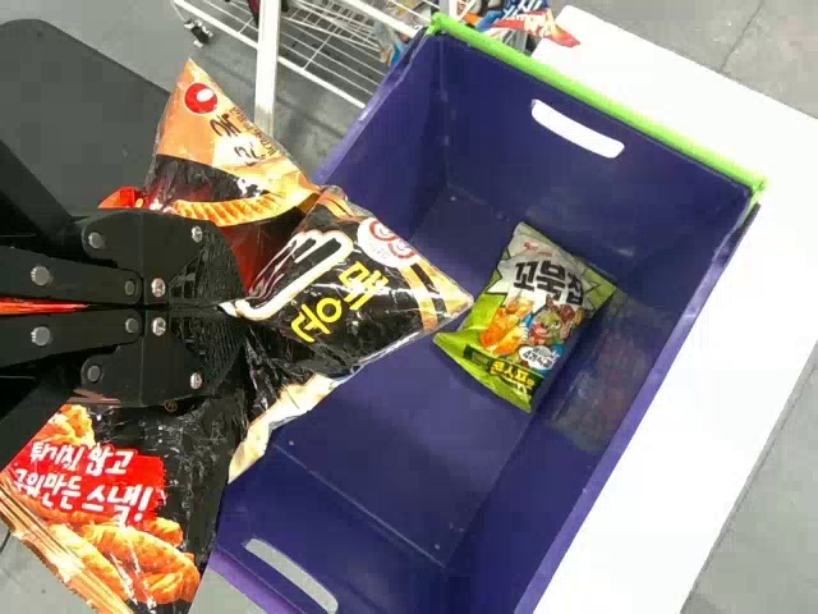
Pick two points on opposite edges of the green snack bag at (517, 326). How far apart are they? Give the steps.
Physical size ~ 12.6 cm
Edge pixels: (479, 379), (571, 254)
Size in pixels = sqrt((571 - 479)**2 + (379 - 254)**2) = 155 px
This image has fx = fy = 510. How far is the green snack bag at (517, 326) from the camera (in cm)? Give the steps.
Distance = focal length * physical size / size in pixels = 510 * 12.6 / 155 = 41.5 cm
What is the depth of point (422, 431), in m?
0.404
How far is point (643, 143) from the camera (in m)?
0.271
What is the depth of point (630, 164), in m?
0.292
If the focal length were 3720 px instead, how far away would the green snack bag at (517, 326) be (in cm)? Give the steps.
Distance = focal length * physical size / size in pixels = 3720 * 12.6 / 155 = 302.4 cm
